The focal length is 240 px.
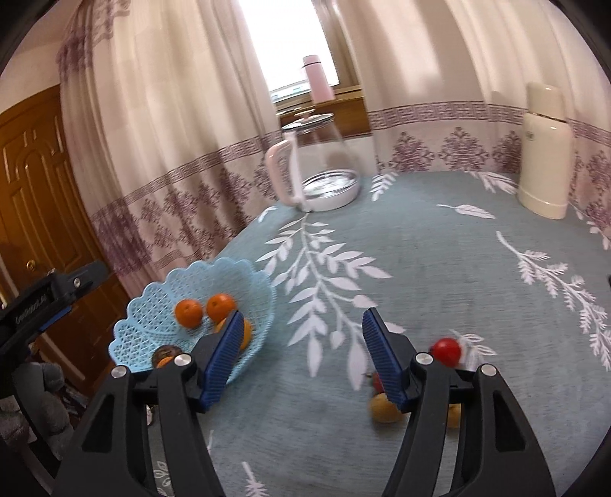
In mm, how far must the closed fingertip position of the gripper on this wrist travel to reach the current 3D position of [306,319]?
138

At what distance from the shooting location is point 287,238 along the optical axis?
16.33 inches

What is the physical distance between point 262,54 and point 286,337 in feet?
3.053

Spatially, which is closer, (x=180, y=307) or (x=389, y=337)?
(x=389, y=337)

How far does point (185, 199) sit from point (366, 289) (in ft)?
2.517

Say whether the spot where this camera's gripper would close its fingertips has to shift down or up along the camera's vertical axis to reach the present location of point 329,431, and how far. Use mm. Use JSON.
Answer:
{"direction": "down", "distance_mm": 106}

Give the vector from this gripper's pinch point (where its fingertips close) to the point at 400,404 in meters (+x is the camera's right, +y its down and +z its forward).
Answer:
(0.031, 0.014, -0.068)

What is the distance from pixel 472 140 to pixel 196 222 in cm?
94.8

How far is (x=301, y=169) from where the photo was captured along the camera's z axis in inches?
17.96

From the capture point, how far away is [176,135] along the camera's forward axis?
678mm

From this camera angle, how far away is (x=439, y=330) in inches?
7.71

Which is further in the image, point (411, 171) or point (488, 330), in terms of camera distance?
point (411, 171)

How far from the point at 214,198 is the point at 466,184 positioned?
75.7 cm

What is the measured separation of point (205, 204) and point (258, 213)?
0.256 metres

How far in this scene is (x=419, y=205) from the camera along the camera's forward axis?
1.278 feet

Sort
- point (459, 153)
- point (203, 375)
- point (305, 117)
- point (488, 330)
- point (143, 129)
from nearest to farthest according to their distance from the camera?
point (203, 375)
point (488, 330)
point (305, 117)
point (459, 153)
point (143, 129)

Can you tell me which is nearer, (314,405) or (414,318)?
(314,405)

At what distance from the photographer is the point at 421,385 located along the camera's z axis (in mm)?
62

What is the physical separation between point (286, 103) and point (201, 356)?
84.2 cm

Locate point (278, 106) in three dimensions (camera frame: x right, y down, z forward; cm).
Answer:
(-8.8, -51.7, 71.9)

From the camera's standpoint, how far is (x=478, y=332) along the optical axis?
0.174 meters

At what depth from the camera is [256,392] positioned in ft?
0.632

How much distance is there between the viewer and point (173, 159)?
71.4 centimetres

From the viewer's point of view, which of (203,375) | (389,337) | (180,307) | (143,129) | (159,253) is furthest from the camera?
(159,253)

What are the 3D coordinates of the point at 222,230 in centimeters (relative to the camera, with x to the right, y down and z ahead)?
(-31.8, -8.5, 88.6)

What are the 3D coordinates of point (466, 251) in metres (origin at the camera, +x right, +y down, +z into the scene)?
(0.220, -0.001, 0.264)

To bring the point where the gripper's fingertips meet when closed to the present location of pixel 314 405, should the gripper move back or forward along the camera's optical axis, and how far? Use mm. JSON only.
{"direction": "forward", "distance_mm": 43}
